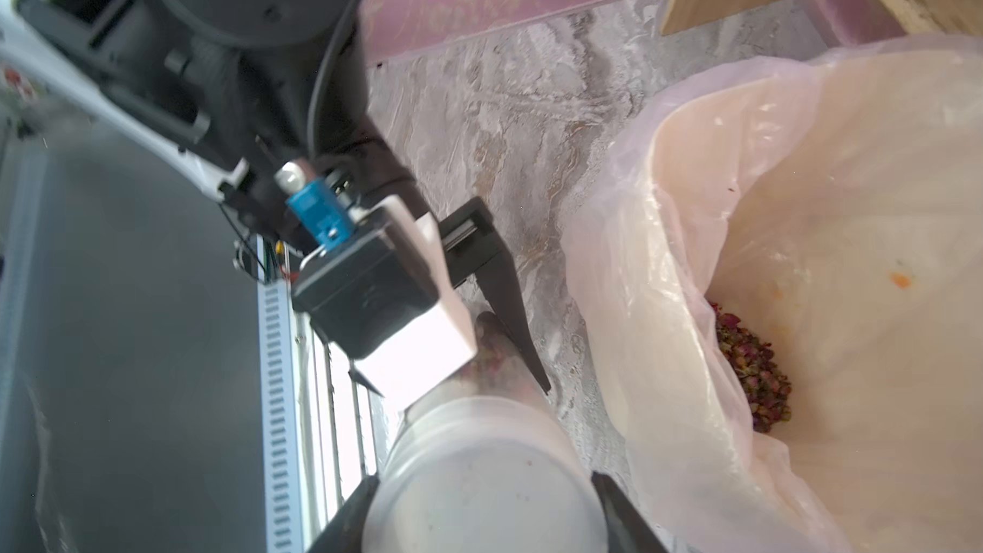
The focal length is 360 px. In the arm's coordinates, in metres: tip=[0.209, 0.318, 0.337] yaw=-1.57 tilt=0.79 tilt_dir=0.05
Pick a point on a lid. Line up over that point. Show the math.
Lid: pixel (483, 540)
Spot straight below the gripper: (483, 498)
Error right in the picture ≈ 0.001 m
Error up in the picture ≈ -0.004 m
Picture right, in the arm's axes = (cos(yaw), sin(yaw)) = (cos(-1.57), sin(-1.57)) = (0.001, -1.000)
Picture up, in the arm's axes = (-sin(yaw), cos(yaw)) = (1.000, 0.001)
Move = error right · picture right + error up · picture up = 0.001 · (0.001, -1.000) + (-0.004) · (1.000, 0.001) = (-0.004, -0.001) m
Goal = tip + move = (0.209, 0.318) + (-0.004, -0.001) = (0.205, 0.317) m
Distance to move = √((-0.004)² + (-0.001)²) = 0.004 m
Lined up before the move (within 0.02 m)? 0.004 < 0.02, so yes
